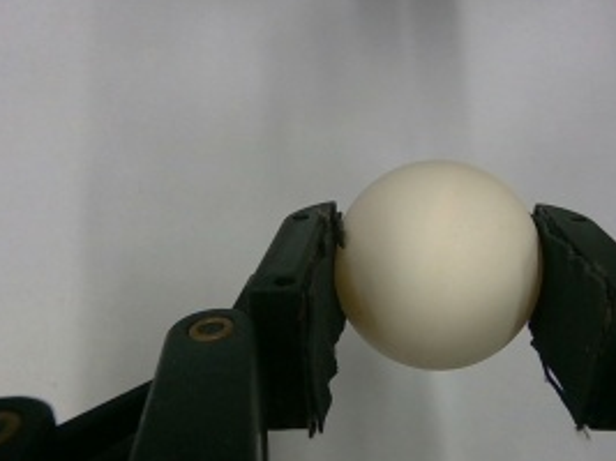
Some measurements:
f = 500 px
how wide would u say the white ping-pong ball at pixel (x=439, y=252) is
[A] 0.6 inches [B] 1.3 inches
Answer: [B]
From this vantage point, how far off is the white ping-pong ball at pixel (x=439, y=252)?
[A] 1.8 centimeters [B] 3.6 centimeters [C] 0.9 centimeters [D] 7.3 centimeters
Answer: [D]
